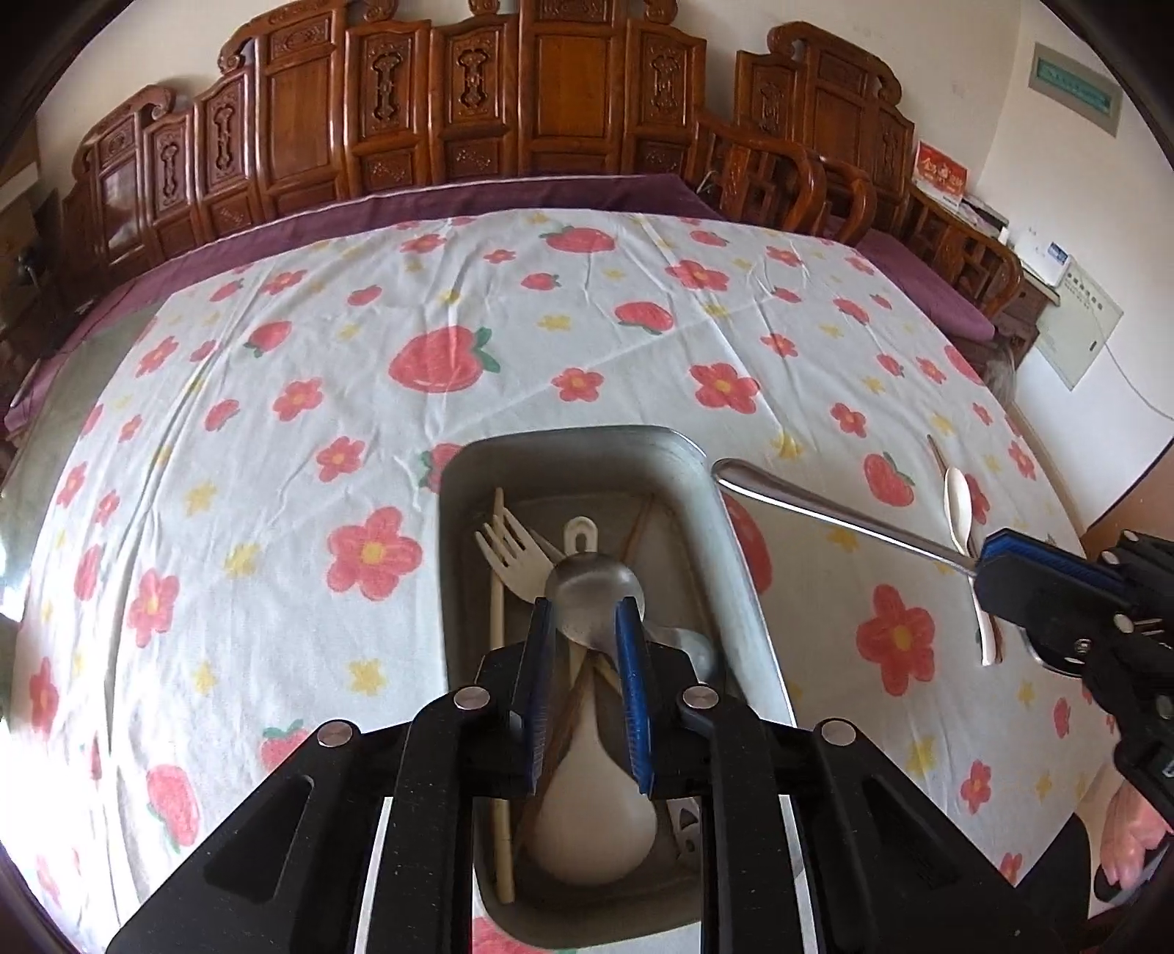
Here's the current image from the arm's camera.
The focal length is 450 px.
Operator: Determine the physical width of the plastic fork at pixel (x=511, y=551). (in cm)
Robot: 2.3 cm
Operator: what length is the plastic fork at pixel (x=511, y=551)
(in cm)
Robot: 4.1 cm
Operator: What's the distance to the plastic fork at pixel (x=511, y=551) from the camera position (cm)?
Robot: 20.2 cm
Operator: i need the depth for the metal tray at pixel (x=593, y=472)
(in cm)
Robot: 23.1 cm
